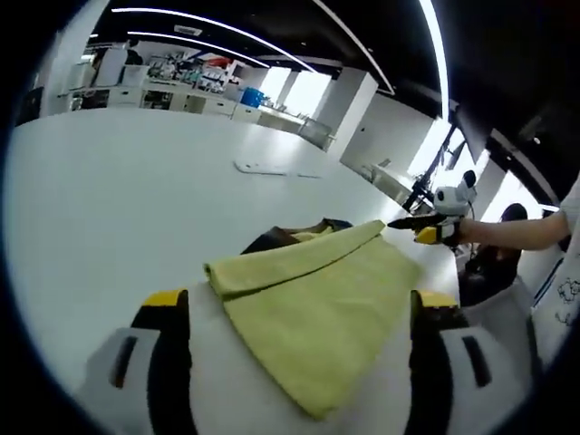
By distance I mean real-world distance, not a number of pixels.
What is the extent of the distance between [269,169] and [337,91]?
4772 millimetres

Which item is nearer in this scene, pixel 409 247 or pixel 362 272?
pixel 362 272

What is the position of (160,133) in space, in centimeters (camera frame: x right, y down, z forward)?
(-37.9, -21.7, 39.3)

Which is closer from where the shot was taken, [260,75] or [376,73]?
[376,73]

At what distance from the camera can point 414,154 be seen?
13.677 feet

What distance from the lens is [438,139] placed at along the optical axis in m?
3.690

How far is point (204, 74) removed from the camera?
4112 mm

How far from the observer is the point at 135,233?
15.6cm

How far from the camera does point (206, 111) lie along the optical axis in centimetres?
182.2

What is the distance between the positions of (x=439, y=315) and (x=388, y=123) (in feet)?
18.444

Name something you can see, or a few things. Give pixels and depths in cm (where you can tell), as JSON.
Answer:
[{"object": "white table", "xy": [109, 208]}, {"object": "yellow-green garment", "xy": [313, 304], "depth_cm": 19.2}]

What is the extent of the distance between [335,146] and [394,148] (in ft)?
5.430

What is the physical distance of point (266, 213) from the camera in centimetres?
31.0

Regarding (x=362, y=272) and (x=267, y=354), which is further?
(x=362, y=272)

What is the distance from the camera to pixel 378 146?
15.551 ft

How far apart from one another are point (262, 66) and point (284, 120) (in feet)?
16.726

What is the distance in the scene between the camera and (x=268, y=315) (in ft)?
0.508

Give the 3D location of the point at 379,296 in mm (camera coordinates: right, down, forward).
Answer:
(119, 124, 244)
